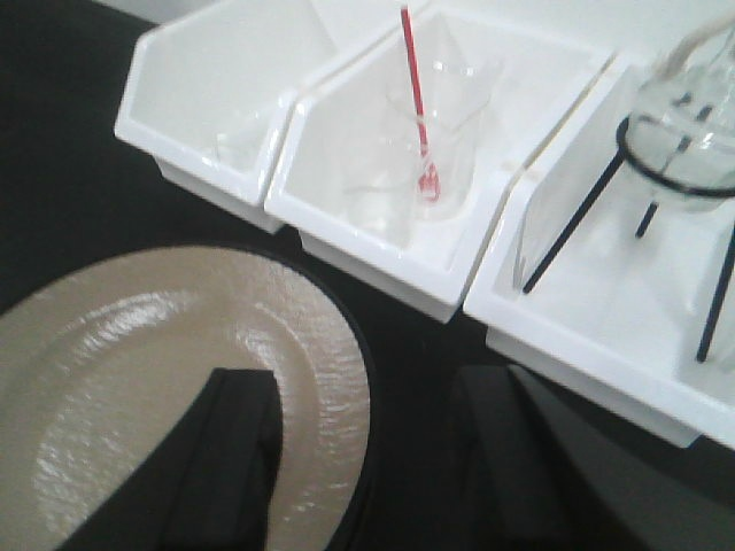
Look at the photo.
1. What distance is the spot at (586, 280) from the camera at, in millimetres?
around 429 millimetres
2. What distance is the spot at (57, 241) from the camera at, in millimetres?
around 473 millimetres
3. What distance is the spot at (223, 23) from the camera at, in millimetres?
around 497 millimetres
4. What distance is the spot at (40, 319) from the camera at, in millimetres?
around 325 millimetres
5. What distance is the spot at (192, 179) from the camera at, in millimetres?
around 460 millimetres
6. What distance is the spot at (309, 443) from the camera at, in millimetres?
around 288 millimetres
